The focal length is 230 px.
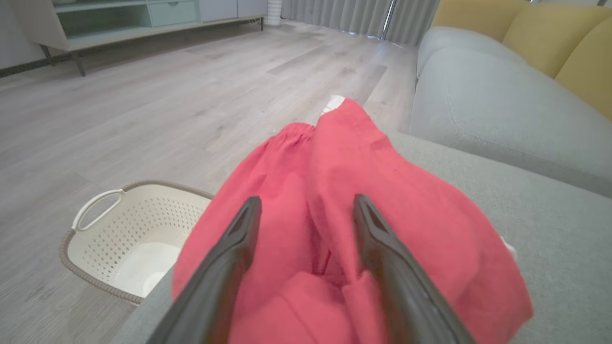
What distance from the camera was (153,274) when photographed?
52.3 centimetres

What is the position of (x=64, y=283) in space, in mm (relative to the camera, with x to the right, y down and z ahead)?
(-543, 227, 496)

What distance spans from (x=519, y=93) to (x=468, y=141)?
34.1cm

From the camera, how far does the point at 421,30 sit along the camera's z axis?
9.502 ft

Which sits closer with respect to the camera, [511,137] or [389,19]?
[511,137]

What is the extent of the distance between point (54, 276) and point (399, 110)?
158.2 cm

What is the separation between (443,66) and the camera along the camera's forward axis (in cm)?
92.0

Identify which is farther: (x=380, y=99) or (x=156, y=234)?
(x=380, y=99)

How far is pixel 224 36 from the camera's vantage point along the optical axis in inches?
87.49

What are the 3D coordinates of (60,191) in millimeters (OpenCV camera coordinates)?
(-747, 27, 676)

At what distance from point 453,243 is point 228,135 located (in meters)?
0.989

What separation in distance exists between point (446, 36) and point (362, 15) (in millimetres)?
1941

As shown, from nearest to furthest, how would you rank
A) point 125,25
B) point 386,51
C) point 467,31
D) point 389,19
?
point 125,25 → point 467,31 → point 386,51 → point 389,19

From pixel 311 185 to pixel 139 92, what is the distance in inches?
56.96

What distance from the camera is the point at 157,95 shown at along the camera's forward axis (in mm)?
1171

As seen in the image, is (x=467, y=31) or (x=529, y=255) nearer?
(x=529, y=255)

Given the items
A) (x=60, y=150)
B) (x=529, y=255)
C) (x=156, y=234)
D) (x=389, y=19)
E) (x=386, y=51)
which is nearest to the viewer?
(x=529, y=255)

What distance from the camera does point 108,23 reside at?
4.402ft

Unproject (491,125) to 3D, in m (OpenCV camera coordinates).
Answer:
(0.403, -0.123, 0.498)

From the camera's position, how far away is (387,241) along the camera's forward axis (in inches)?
3.02

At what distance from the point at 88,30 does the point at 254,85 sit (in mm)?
997

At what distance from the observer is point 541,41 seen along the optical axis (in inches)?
51.05

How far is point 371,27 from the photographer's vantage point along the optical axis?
3.085 metres
